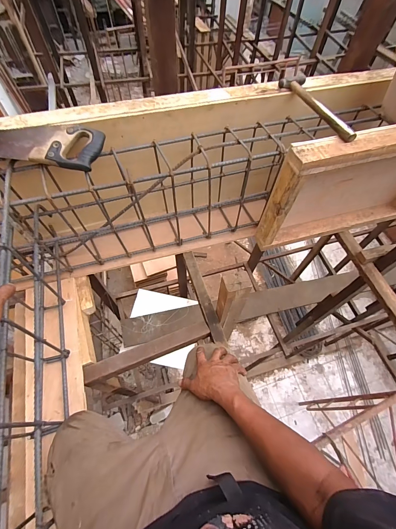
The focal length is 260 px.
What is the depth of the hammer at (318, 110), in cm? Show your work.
Opposite edges: (283, 78), (355, 138)
Real span across the line of sight ≈ 25.2 cm
Span in the image = √((355 - 283)² + (138 - 78)²) = 94 px
Distance = focal length × real span / span in the image = 260 × 25.2 / 94 = 69.7 cm
